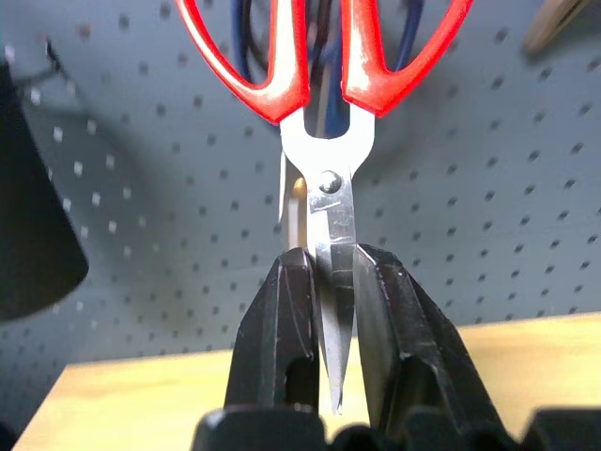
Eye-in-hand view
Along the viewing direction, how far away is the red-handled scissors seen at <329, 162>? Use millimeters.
104 millimeters, roughly.
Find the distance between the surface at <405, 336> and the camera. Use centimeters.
About 6.7 centimeters.
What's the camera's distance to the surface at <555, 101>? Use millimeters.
Depth: 204 millimeters.
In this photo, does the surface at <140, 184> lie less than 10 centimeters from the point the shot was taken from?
No.
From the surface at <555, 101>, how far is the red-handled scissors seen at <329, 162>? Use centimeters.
Somewhere around 17.6 centimeters.
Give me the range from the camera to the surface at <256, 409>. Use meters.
0.051 meters or so.
